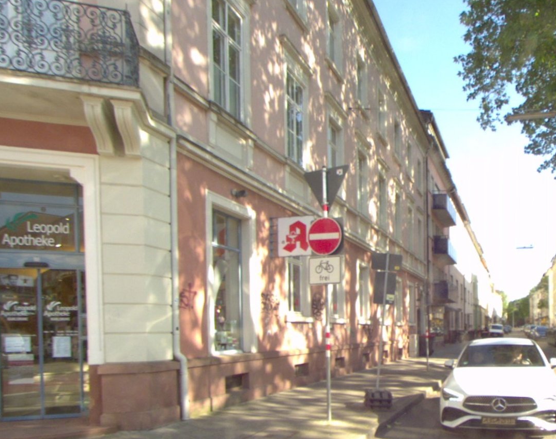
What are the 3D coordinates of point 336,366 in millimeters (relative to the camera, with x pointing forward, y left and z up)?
(12761, -1619, -4042)

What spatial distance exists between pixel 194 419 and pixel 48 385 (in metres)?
3.75

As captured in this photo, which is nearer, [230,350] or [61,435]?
[61,435]

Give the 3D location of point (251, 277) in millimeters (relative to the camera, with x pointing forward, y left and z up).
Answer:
(9453, 445, -1114)

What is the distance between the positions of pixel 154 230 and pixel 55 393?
4.41 meters

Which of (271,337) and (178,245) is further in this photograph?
(271,337)

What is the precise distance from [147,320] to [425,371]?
496 inches

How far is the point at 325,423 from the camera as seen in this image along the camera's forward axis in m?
7.37

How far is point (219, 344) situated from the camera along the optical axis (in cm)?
903

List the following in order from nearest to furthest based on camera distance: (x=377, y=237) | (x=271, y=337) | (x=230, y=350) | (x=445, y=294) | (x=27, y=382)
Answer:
(x=27, y=382) → (x=230, y=350) → (x=271, y=337) → (x=377, y=237) → (x=445, y=294)

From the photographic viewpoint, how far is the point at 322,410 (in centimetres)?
848

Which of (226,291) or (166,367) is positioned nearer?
(166,367)

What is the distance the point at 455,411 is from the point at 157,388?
426 cm

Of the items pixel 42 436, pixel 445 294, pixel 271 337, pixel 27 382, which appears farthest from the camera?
pixel 445 294

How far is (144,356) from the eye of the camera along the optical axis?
6691 mm

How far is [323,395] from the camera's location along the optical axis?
33.1 feet

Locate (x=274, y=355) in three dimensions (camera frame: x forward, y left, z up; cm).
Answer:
(982, 6, -280)

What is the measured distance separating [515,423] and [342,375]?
7710 millimetres

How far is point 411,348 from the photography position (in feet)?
67.4

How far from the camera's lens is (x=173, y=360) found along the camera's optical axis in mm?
7104

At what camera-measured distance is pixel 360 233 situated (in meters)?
15.9

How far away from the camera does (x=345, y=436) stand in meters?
6.54

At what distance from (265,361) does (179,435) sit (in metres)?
2.84
